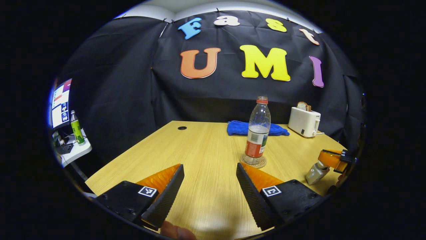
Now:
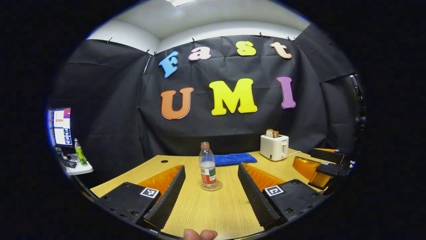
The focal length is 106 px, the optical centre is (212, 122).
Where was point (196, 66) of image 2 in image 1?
[223, 30]
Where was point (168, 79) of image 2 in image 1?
[189, 40]
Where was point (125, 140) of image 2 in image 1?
[134, 105]
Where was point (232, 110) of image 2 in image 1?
[265, 75]
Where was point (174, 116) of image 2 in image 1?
[196, 75]
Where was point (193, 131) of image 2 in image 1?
[219, 94]
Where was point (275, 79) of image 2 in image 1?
[307, 57]
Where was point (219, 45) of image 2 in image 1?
[247, 17]
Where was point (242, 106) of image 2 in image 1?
[275, 72]
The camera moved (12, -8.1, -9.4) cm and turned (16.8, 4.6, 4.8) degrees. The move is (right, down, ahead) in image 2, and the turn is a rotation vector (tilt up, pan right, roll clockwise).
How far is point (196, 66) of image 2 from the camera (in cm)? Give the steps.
Same point in image 1: (223, 30)
Lens distortion: too large to triangulate
Depth ≈ 82.4 cm
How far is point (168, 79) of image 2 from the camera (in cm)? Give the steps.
Same point in image 1: (189, 40)
Lens distortion: too large to triangulate
Depth ≈ 84.9 cm
